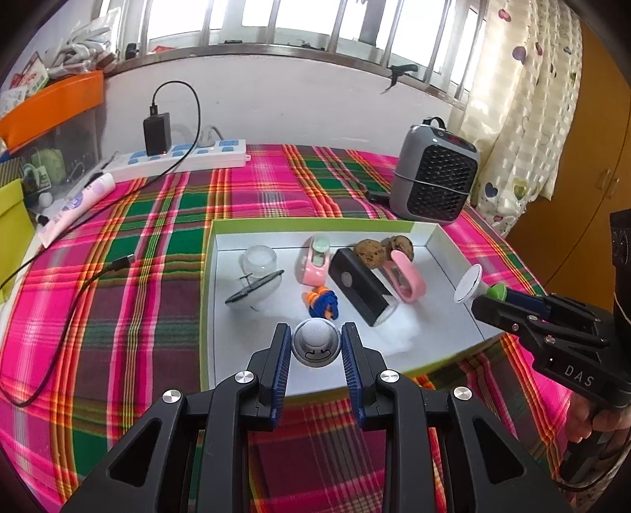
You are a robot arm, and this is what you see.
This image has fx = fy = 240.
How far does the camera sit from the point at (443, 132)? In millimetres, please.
231 millimeters
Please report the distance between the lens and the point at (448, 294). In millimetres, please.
224 millimeters
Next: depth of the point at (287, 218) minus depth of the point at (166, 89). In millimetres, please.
-125 millimeters
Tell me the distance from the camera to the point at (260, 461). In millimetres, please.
105 millimeters
